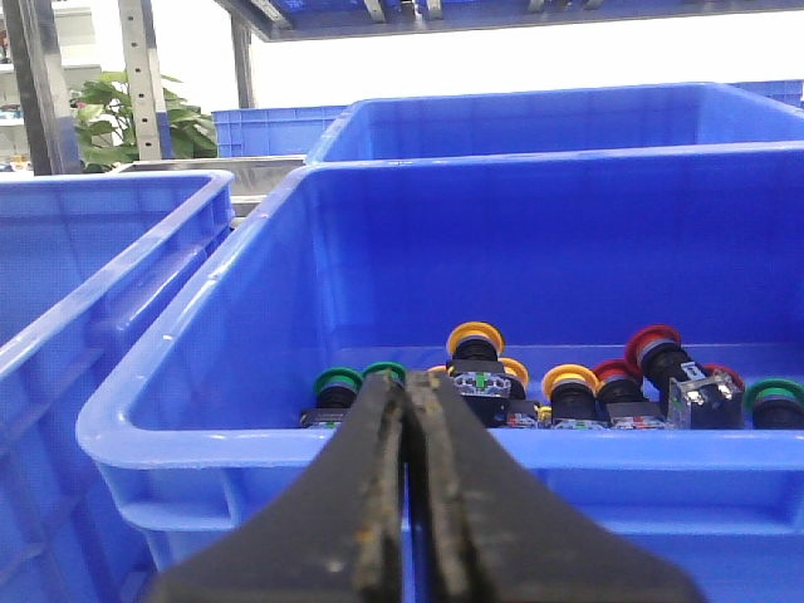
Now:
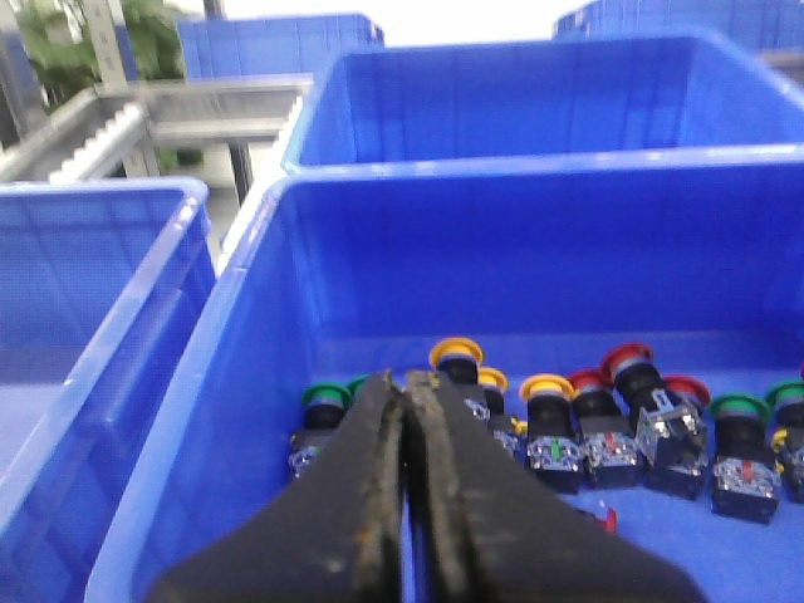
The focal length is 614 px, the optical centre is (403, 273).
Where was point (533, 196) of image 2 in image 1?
[550, 187]
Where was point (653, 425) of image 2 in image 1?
[685, 394]
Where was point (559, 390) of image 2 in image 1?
[583, 379]
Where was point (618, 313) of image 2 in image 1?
[642, 318]
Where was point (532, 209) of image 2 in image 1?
[549, 201]
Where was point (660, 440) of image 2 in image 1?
[693, 407]
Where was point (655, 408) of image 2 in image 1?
[686, 379]
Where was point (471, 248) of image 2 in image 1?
[490, 244]
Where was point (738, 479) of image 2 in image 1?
hidden
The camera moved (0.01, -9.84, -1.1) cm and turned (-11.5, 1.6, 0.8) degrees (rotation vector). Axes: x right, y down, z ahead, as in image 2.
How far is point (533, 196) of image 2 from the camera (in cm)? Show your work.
Same point in image 1: (550, 187)
Lens distortion: small
With the camera's turn undone = (550, 187) rotated by (11.5, -1.6, -0.8) degrees = (537, 55)
Shift in y = 55 - 196 = -141 px
Pixels from centre = 55 - 273 = -218 px
Depth = (focal length * move down - pixels from centre * move ahead) / shift = (614 * (-9.84) - (-218) * (-1.1)) / (-141) = (-6041.76 - 239.8) / (-141) = -6281.56 / (-141) = 44.6 cm
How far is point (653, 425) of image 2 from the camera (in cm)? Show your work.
Same point in image 1: (685, 394)
Lens distortion: small
With the camera's turn undone = (685, 394) rotated by (11.5, -1.6, -0.8) degrees = (660, 265)
Shift in y = 265 - 425 = -160 px
Pixels from centre = 265 - 273 = -8 px
Depth = (focal length * move down - pixels from centre * move ahead) / shift = (614 * (-9.84) - (-8) * (-1.1)) / (-160) = (-6041.76 - 8.8) / (-160) = -6050.56 / (-160) = 37.8 cm
